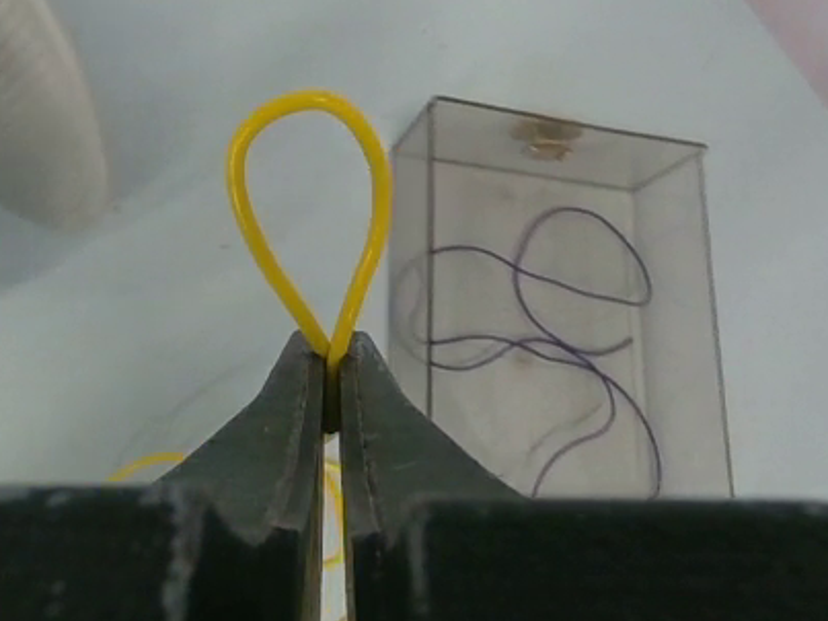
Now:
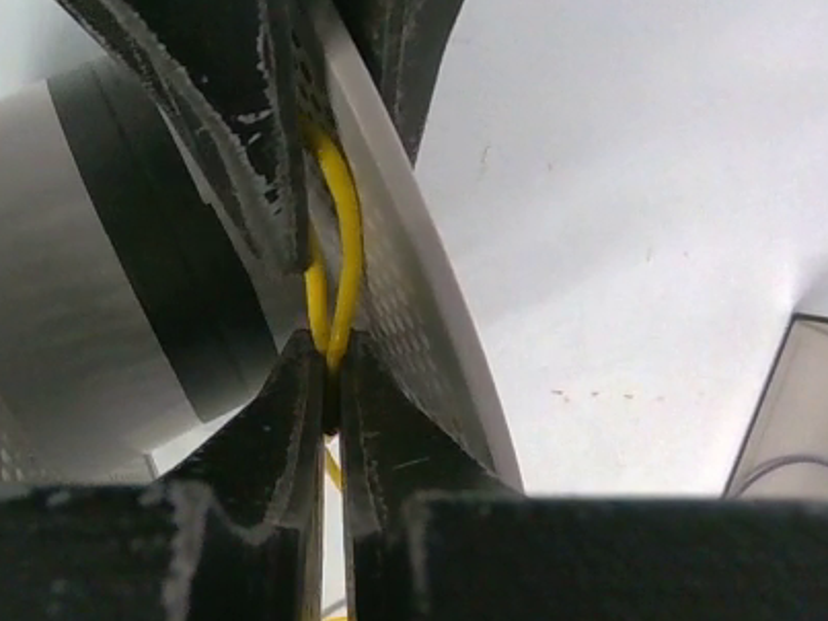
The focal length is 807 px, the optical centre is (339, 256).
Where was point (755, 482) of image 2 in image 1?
[408, 272]
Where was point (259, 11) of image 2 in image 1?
moved
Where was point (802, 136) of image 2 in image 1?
[350, 36]
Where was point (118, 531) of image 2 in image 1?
on the gripper
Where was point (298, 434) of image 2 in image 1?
on the gripper
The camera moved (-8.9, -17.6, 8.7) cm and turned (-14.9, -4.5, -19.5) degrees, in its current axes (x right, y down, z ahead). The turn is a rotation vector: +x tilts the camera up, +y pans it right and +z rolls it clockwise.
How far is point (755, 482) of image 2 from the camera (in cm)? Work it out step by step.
In image 1: (408, 272)
Lens distortion: small
Corrected for the turn = (408, 272) rotated by (14.9, 4.5, 19.5) degrees = (501, 96)
Parallax in y = 96 - 482 = -386 px
Pixels from centre = 96 - 256 = -160 px
Depth = (focal length · move down - pixels from centre · move ahead) / parallax = (807 · (-17.6) - (-160) · 8.7) / (-386) = (-14203.2 - (-1392)) / (-386) = -12811.2 / (-386) = 33.2 cm
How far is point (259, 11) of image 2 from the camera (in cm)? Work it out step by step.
In image 1: it moved, so can't triangulate
Estimated depth ≈ 7.5 cm
